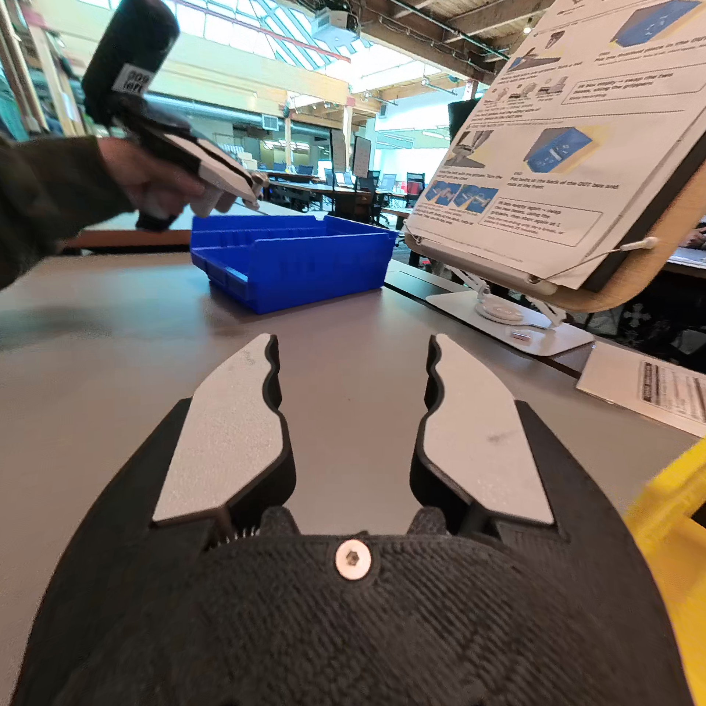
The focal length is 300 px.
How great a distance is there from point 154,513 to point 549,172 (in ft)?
1.50

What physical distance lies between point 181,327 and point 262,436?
35.1cm

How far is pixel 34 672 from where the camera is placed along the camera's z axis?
41mm

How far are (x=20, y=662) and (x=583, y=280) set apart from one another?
43.6 centimetres

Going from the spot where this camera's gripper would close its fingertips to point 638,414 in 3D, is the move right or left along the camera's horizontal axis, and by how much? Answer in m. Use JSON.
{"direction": "right", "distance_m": 0.287}

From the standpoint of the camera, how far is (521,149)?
1.239ft

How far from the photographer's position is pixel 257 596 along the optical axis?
46 millimetres

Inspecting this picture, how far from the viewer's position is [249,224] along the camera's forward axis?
1.772 feet

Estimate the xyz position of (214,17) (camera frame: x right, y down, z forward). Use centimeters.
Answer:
(-220.6, -536.7, 473.3)

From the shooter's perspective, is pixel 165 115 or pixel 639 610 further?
pixel 165 115

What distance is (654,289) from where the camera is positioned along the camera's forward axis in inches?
48.57

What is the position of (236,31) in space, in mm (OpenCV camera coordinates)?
(-1936, -5361, 4944)

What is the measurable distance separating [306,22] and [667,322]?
6.71 meters

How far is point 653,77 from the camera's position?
0.969 feet

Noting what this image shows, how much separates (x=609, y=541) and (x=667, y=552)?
202 millimetres

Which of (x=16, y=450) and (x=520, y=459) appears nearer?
(x=520, y=459)

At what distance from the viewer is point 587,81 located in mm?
343

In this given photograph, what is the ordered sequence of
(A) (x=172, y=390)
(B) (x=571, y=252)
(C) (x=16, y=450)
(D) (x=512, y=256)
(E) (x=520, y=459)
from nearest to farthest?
(E) (x=520, y=459)
(C) (x=16, y=450)
(A) (x=172, y=390)
(B) (x=571, y=252)
(D) (x=512, y=256)

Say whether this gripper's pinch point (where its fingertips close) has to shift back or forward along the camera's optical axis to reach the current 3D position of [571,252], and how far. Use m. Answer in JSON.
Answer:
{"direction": "forward", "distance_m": 0.154}

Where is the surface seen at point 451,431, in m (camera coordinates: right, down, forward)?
(0.026, 0.021, 0.079)

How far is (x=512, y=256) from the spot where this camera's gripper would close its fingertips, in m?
0.29

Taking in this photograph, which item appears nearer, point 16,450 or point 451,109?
point 16,450

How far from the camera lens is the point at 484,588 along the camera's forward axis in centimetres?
4.7

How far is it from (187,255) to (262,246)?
39.1 centimetres

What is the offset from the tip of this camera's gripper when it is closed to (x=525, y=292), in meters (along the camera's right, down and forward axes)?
(0.199, -0.062, 0.197)

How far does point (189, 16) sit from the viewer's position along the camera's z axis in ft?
15.39

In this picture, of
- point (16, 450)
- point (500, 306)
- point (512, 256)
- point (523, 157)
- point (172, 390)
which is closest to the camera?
point (16, 450)
